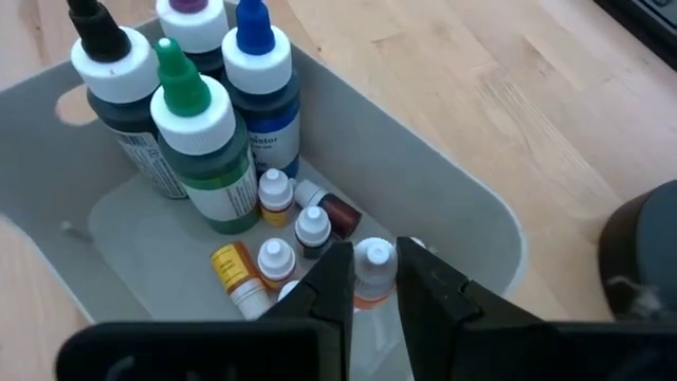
[request] What's the depth of the small white-capped bottle seen at (x=376, y=257) in this frame (cm)?
[reply] 9.6 centimeters
[request] Depth to the spot at pixel (x=335, y=200), please. (Unit: cm)
[reply] 19.3 centimeters
[request] The spot at pixel (x=161, y=247) or the spot at pixel (x=340, y=262): which one is farther away from the camera?
[reply] the spot at pixel (x=161, y=247)
[request] Estimate the distance between the camera and the spot at pixel (x=553, y=307). (Unit: cm)
[reply] 19.9 centimeters
[request] Find the depth of the spot at pixel (x=32, y=329). (Unit: cm)
[reply] 16.8 centimeters
[request] Checking: how far is the spot at pixel (x=413, y=177) from my camera right now (cm)?
[reply] 15.8 centimeters
[request] What's the depth to the spot at pixel (x=445, y=145) (cm)?
[reply] 24.8 centimeters
